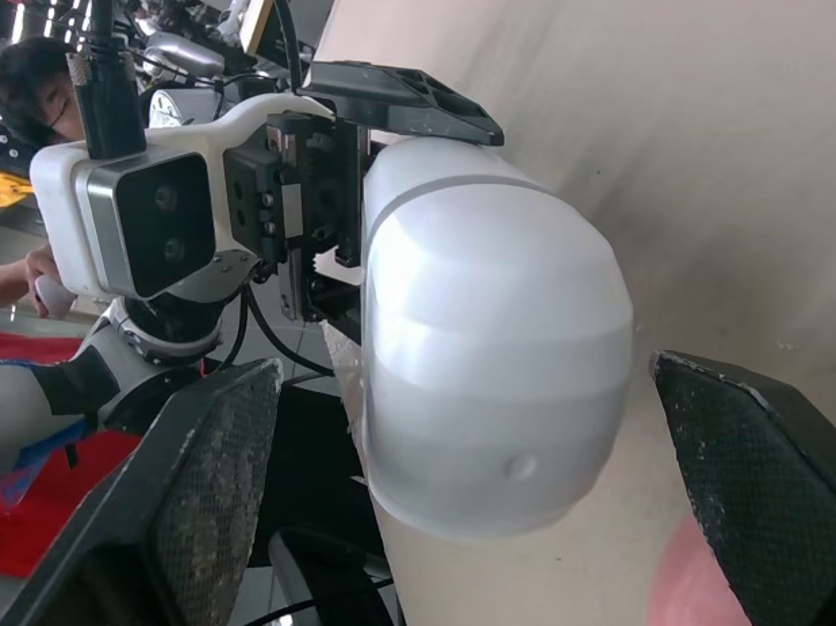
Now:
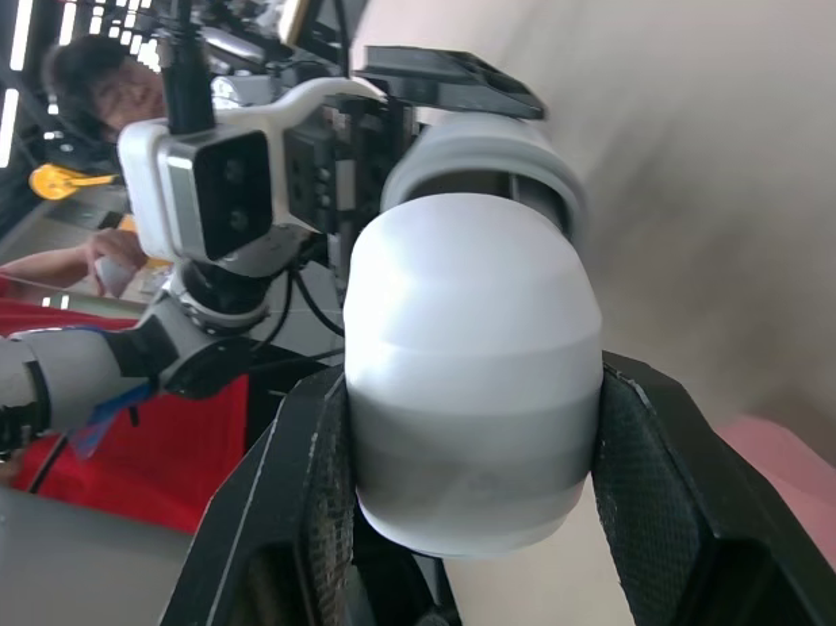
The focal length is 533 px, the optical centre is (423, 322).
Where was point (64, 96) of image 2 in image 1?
[6, 100]
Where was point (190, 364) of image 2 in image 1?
[131, 398]
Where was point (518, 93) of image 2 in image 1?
[473, 117]
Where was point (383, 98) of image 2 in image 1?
[333, 116]
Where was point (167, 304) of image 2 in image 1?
[107, 333]
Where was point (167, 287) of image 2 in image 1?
[107, 314]
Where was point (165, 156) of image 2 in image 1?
[84, 184]
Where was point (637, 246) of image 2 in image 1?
hidden
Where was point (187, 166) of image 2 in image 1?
[109, 196]
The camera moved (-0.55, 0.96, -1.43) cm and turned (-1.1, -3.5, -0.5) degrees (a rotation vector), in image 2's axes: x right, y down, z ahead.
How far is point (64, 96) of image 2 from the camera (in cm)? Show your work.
Same point in image 1: (6, 100)
Lens distortion: small
With the camera's turn undone = (6, 100) rotated by (1.1, 3.5, 0.5) degrees = (55, 95)
Disparity in x = 55 - 64 = -9 px, too small to triangulate
Depth ≈ 106.4 cm
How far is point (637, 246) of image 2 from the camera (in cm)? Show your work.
Same point in image 1: hidden, so can't triangulate
Depth ≈ 18.9 cm
